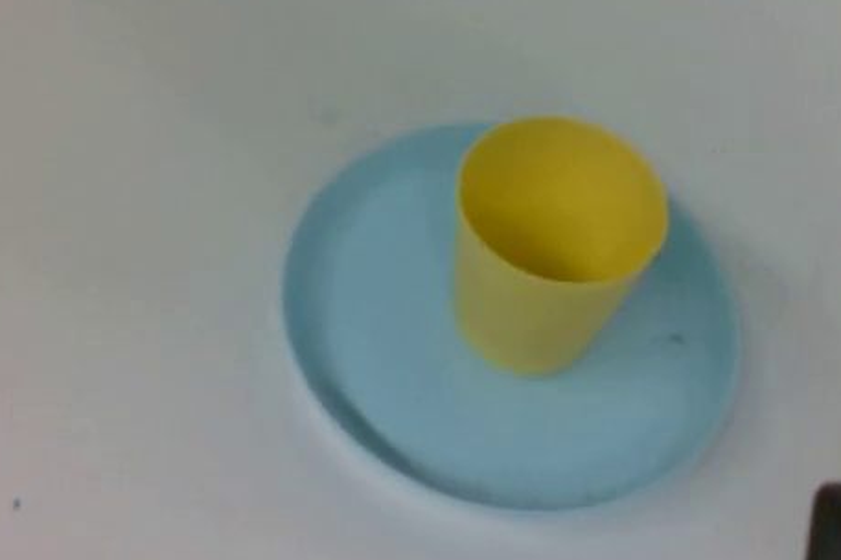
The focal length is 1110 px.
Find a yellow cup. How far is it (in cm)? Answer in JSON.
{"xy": [562, 209], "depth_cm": 43.2}
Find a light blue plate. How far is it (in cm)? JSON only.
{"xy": [584, 435], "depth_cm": 43.9}
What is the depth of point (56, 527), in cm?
39.7
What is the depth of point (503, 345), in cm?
43.1
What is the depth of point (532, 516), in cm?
41.7
